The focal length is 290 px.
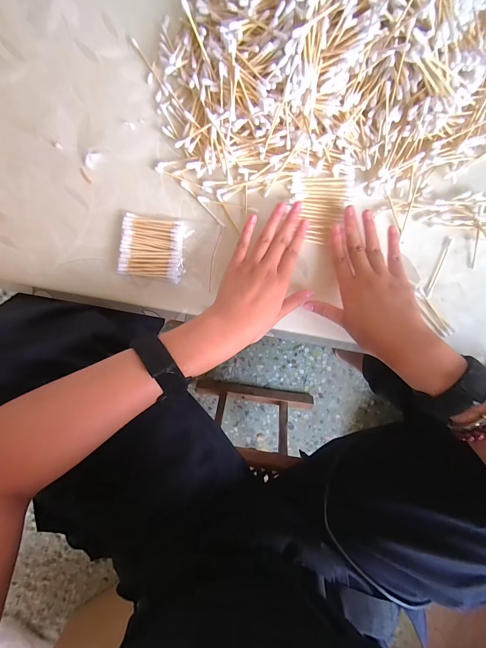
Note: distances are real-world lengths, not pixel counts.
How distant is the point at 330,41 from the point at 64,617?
1440 mm

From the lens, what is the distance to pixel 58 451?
0.690 ft

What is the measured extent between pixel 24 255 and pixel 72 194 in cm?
9.6

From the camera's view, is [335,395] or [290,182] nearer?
[290,182]

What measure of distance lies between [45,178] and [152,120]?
0.143 metres

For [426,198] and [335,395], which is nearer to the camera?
[426,198]

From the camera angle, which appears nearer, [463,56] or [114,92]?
[463,56]

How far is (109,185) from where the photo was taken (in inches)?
13.23

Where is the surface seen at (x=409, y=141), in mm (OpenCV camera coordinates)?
(172, -189, 299)

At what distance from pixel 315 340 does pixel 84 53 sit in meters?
0.415

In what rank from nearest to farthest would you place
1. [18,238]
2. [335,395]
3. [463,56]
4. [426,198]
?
[463,56] < [426,198] < [18,238] < [335,395]

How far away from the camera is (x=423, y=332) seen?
0.260 metres

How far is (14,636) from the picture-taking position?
88.1cm

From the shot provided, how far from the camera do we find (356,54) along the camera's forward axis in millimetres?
261

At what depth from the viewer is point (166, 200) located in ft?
1.105

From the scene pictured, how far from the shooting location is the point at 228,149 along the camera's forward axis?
0.315m

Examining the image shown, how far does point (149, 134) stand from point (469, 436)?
0.439m

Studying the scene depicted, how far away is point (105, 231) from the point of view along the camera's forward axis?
0.346 m

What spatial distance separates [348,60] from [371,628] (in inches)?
21.89

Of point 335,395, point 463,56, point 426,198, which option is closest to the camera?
point 463,56

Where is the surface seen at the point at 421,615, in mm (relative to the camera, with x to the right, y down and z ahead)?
(219, 358, 355)

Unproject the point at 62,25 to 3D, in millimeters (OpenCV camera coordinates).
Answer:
(-198, -328, 318)

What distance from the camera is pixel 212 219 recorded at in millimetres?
333
